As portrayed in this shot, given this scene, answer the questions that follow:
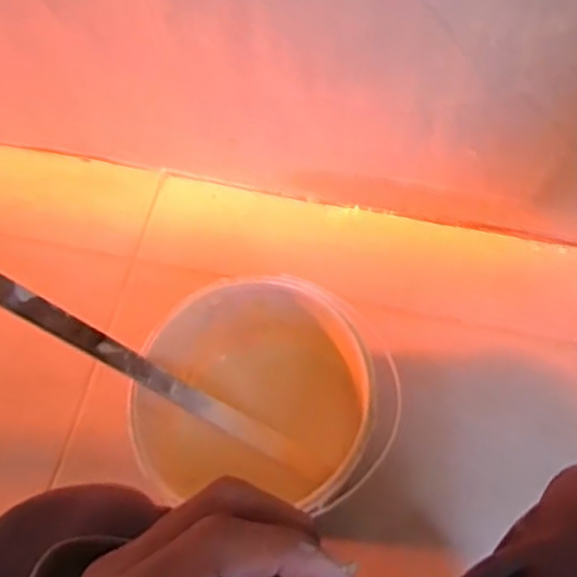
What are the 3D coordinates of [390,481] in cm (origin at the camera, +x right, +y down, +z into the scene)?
(10.3, 18.7, 72.8)

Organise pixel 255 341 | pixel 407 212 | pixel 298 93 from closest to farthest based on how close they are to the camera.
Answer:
pixel 298 93 → pixel 255 341 → pixel 407 212

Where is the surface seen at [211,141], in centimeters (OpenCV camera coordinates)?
(-8.4, -16.4, 78.5)

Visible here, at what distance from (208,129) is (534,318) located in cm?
40.9

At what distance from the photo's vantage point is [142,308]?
804 millimetres

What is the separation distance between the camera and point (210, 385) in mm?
721

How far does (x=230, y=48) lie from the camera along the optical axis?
60.6 centimetres

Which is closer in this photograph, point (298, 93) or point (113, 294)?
point (298, 93)

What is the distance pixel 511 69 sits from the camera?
0.53m

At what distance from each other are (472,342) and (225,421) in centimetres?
28.3

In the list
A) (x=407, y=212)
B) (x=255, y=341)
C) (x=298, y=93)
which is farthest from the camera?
(x=407, y=212)

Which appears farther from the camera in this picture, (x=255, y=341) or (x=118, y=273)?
(x=118, y=273)

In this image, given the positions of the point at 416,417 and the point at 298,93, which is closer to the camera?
the point at 298,93

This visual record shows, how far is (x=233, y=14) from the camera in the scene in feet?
1.82

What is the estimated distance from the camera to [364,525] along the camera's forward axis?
0.72m

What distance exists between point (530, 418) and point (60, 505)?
50.9 cm

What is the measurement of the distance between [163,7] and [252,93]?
0.12 meters

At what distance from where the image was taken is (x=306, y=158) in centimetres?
75.1

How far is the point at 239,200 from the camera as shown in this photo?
33.31 inches

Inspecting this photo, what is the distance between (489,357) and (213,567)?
538 millimetres

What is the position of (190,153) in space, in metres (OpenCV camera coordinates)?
(-0.112, -0.157, 0.822)

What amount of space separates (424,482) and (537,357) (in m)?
0.17

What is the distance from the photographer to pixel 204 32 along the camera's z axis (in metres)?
0.60
